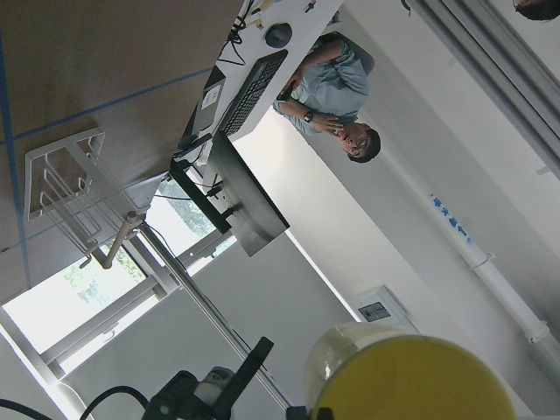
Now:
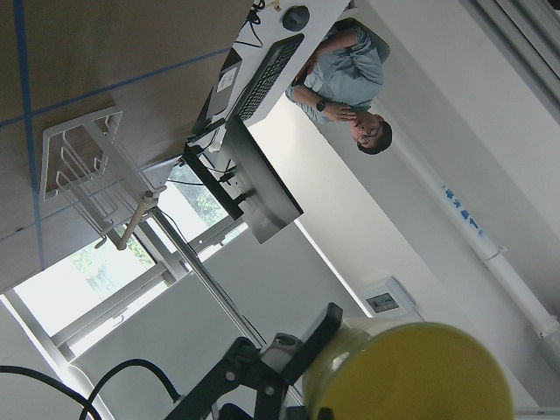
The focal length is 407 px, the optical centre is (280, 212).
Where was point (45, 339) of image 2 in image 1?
[34, 357]
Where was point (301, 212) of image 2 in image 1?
[287, 225]
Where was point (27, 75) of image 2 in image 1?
[7, 102]
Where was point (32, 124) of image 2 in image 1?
[14, 148]
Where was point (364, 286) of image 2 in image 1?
[356, 296]
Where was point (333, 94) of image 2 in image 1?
[320, 105]
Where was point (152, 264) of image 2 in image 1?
[143, 278]
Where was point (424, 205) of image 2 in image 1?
[413, 213]
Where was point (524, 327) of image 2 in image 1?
[515, 333]
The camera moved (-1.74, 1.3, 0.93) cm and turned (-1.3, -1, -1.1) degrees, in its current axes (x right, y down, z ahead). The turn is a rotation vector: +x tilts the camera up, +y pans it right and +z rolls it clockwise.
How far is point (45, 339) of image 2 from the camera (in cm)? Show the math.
Same point in image 1: (34, 357)
Lens distortion: small
Without the rotation = (34, 357) rotated by (1.3, 1, 1.1) degrees = (43, 341)
Parallax in x = 43 − 45 = -2 px, too small to triangulate
Depth by eye ≈ 224.3 cm
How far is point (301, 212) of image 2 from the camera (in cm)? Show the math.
Same point in image 1: (287, 225)
Lens distortion: small
Without the rotation = (287, 225) rotated by (1.3, 1, 1.1) degrees = (294, 216)
Parallax in x = 294 − 301 = -7 px, too small to triangulate
Depth by eye ≈ 106.0 cm
